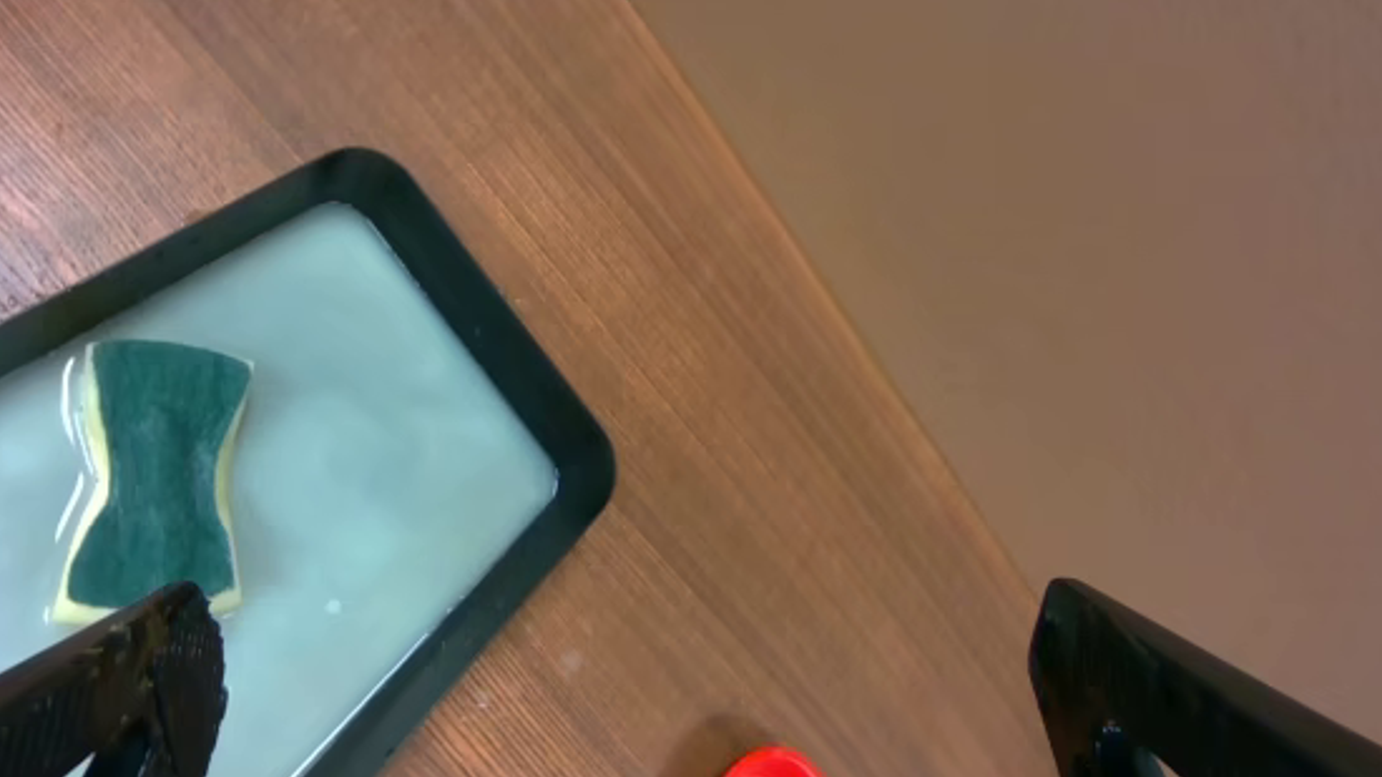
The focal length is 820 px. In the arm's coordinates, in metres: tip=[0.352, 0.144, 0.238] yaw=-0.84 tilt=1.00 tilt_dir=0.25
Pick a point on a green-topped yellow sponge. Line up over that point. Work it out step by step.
Green-topped yellow sponge: at (164, 388)
Spot straight below the gripper: (202, 649)
Error right in the image: about -0.032 m
Error up in the image: about 0.081 m
Image right, in the arm's axes = (cos(yaw), sin(yaw)) = (cos(-0.84), sin(-0.84)) = (0.667, -0.745)
Image up, in the arm's axes = (-sin(yaw), cos(yaw)) = (0.745, 0.667)
Move = error right * image right + error up * image up = -0.032 * (0.667, -0.745) + 0.081 * (0.745, 0.667) = (0.039, 0.078) m
Goal = tip + move = (0.352, 0.144) + (0.039, 0.078) = (0.391, 0.222) m
Length of the move = sqrt(0.039^2 + 0.078^2) = 0.087 m
Lined up before moving (within 0.02 m)? 0.087 >= 0.02, so no
